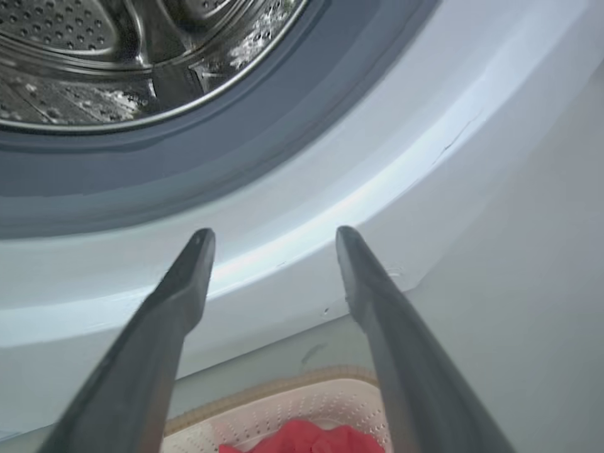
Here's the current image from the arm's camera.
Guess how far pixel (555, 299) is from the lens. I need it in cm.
Roughly 52.4 cm from the viewpoint.
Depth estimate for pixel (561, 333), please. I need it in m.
That's 0.489 m.
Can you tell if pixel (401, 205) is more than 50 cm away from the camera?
Nope.
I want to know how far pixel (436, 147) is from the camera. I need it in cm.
That's 21.8 cm.
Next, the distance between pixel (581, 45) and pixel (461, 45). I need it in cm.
My estimate is 7.5 cm.
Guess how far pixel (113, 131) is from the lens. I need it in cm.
Approximately 20.8 cm.
